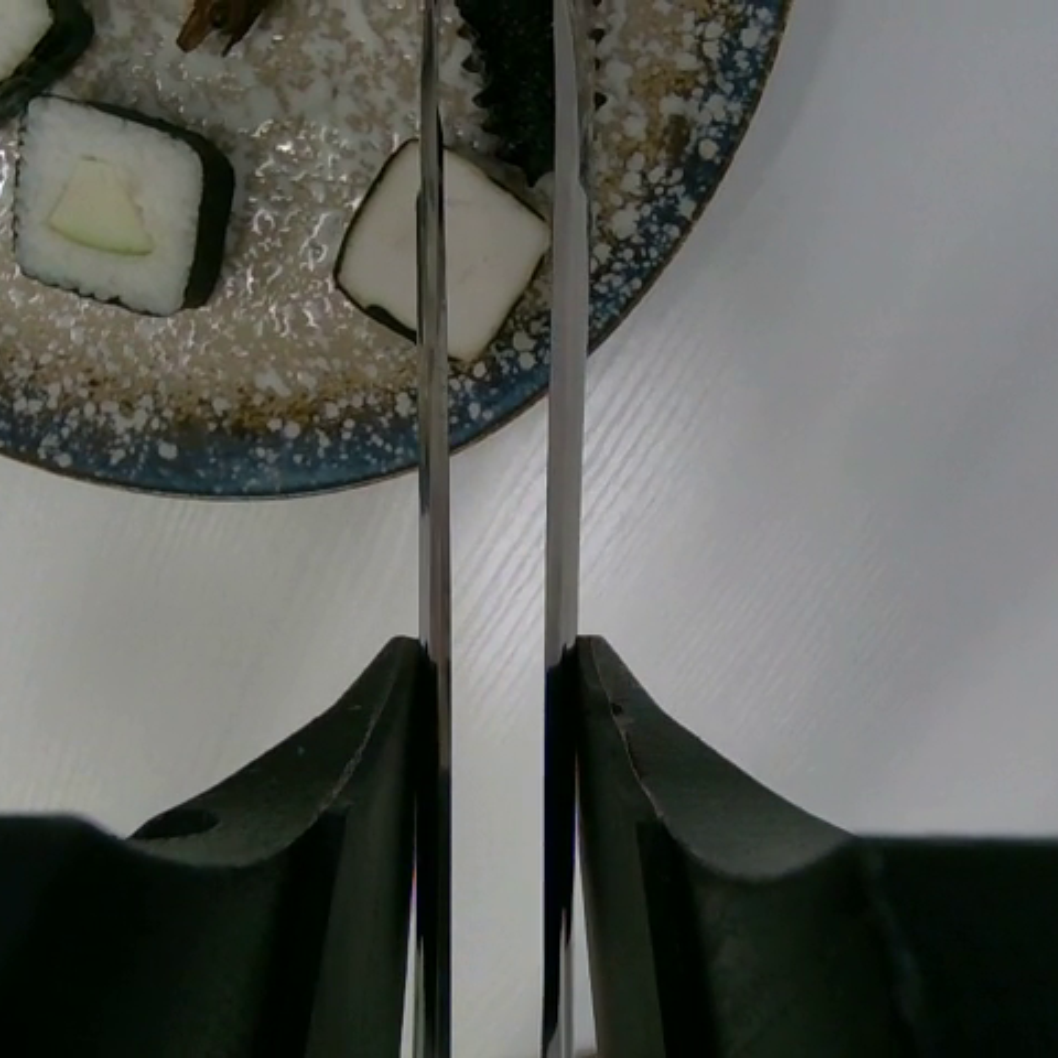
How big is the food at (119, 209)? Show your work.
Real size ≈ 4.1 cm
Endpoints: (104, 299), (136, 115)
Size in pixels = √((136 − 104)² + (299 − 115)²) = 187 px
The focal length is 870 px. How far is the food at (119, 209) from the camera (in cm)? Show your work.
Depth = focal length × real size / size in pixels = 870 × 4.1 / 187 = 19.1 cm
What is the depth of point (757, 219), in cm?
22.2
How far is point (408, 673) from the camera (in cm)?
12.2
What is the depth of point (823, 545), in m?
0.26
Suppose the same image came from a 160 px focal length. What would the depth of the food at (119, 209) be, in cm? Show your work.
Depth = focal length × real size / size in pixels = 160 × 4.1 / 187 = 3.5 cm
